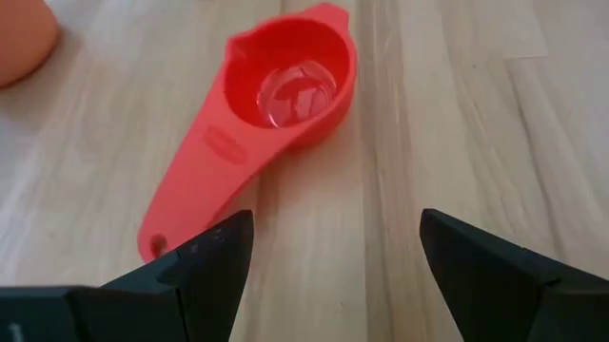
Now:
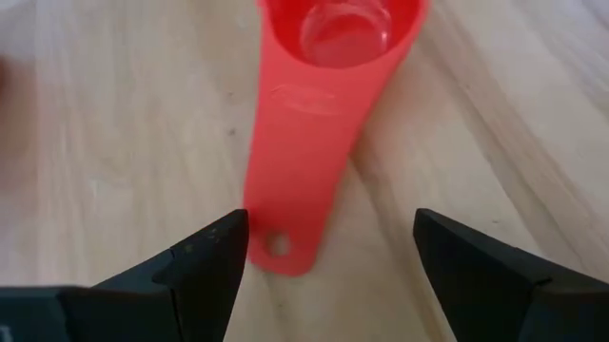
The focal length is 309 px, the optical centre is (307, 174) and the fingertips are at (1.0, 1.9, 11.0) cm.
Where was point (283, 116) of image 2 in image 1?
[199, 151]
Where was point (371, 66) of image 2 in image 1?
[276, 133]
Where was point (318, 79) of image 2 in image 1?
[236, 131]
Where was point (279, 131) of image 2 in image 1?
[191, 163]
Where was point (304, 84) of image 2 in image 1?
[225, 131]
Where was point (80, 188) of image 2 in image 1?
[60, 153]
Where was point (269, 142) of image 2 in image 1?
[181, 169]
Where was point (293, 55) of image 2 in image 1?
[230, 107]
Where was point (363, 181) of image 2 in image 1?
[257, 224]
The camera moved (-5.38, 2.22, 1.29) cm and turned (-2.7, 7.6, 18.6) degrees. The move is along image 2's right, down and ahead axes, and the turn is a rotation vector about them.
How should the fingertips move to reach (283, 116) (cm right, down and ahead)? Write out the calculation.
Same point in image 1: (199, 151)
Lens distortion: small
Corrected for the turn = (199, 151) rotated by (2.7, -7.6, -18.6) degrees = (147, 180)
Shift in x = 147 - 283 = -136 px
Pixels from centre = 147 - 307 = -160 px
Depth = (focal length * move right - pixels from centre * move ahead) / shift = (309 * (-5.38) - (-160) * 1.29) / (-136) = (-1662.42 - (-206.4)) / (-136) = -1456.02 / (-136) = 10.7 cm
Right of the camera = (x - centre x) * depth / focal length = (283 - 307) * 10.7 / 309 = -0.8 cm
Down from the camera = (y - centre y) * depth / focal length = (116 - 174) * 10.7 / 309 = -2.0 cm
From the fingertips = (right, down, depth) - fingertips = (-0.8, -2.0, 10.7) - (1.0, 1.9, 11.0) = (-1.8, -3.9, -0.3) cm
If I closed now, would that point be between the fingertips? no
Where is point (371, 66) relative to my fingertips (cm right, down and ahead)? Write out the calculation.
Same point in image 1: (276, 133)
Lens distortion: small
Corrected for the turn = (276, 133) rotated by (2.7, -7.6, -18.6) degrees = (220, 136)
Shift in x = 220 - 371 = -151 px
Pixels from centre = 220 - 307 = -87 px
Depth = (focal length * move right - pixels from centre * move ahead) / shift = (309 * (-5.38) - (-87) * 1.29) / (-151) = (-1662.42 - (-112.23)) / (-151) = -1550.19 / (-151) = 10.3 cm
Right of the camera = (x - centre x) * depth / focal length = (371 - 307) * 10.3 / 309 = 2.1 cm
Down from the camera = (y - centre y) * depth / focal length = (66 - 174) * 10.3 / 309 = -3.6 cm
From the fingertips = (right, down, depth) - fingertips = (2.1, -3.6, 10.3) - (1.0, 1.9, 11.0) = (1.1, -5.5, -0.7) cm
If I closed now, would that point be between the fingertips? no
